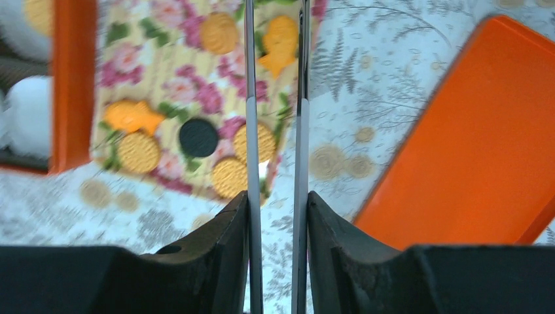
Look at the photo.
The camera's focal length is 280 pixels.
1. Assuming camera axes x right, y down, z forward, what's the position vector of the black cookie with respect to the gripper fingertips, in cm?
(-9.0, -4.4, 16.8)
